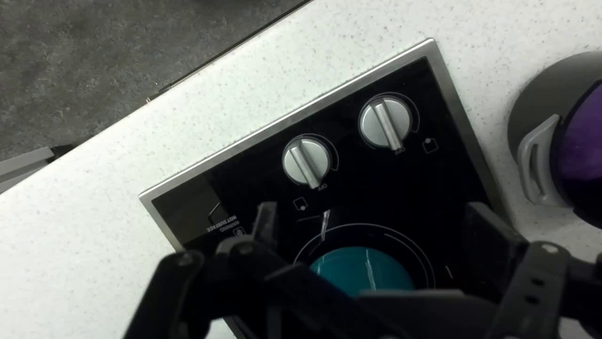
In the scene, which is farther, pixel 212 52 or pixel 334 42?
pixel 212 52

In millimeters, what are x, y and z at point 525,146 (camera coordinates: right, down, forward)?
(140, -15, 217)

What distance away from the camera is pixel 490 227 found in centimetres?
13.5

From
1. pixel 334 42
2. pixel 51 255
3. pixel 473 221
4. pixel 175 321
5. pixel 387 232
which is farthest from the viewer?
pixel 51 255

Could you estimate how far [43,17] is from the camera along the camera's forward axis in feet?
3.905

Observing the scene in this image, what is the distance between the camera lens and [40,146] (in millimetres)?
1353

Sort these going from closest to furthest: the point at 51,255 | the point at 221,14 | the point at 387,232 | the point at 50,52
the point at 387,232, the point at 51,255, the point at 221,14, the point at 50,52

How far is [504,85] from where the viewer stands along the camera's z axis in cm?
27.4

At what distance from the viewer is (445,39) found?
0.268 m

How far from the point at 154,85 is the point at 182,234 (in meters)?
1.049

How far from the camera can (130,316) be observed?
39.0cm

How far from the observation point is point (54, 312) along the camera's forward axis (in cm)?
39.9

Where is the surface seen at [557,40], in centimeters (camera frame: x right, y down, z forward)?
(19.2, -9.7, 26.0)

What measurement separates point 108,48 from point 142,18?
0.550 feet

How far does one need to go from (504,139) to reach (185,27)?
1137 mm

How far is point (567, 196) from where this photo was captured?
22.3 cm

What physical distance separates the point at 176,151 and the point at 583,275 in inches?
11.80

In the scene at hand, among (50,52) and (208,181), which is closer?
(208,181)

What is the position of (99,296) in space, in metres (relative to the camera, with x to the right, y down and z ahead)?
(-0.226, 0.141, 0.385)

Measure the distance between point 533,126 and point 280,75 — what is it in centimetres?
19.1

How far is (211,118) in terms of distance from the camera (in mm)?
308

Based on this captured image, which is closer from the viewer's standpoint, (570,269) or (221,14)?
(570,269)

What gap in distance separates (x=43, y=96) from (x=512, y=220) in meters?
1.542
